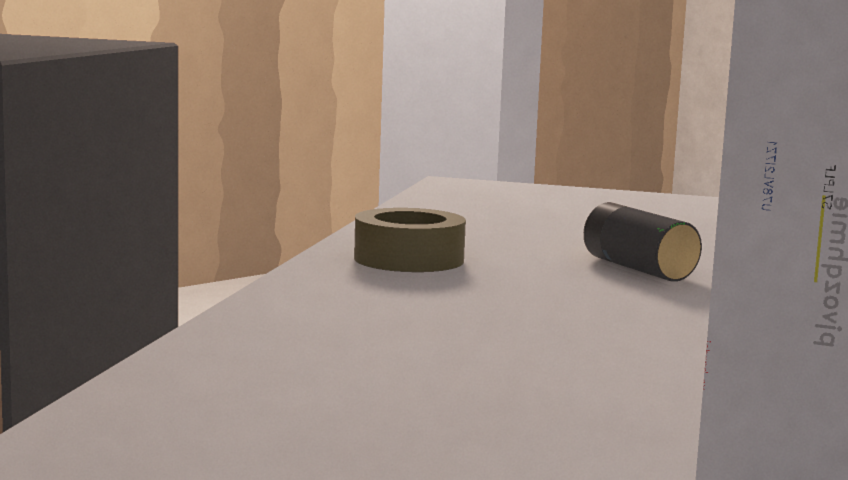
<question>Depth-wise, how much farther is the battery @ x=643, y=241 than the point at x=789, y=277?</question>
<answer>Approximately 264 mm</answer>
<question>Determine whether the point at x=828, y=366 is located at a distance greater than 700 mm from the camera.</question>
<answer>No</answer>
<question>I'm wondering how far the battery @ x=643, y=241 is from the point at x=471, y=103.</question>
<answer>Approximately 1758 mm</answer>
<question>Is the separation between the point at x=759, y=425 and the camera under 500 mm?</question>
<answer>Yes</answer>
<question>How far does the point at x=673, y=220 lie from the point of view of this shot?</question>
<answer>Approximately 557 mm</answer>
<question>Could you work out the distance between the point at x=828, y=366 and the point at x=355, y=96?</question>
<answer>Approximately 3493 mm</answer>
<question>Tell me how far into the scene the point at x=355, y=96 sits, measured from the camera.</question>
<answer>Approximately 3748 mm</answer>
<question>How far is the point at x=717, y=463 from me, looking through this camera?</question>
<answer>Approximately 307 mm</answer>
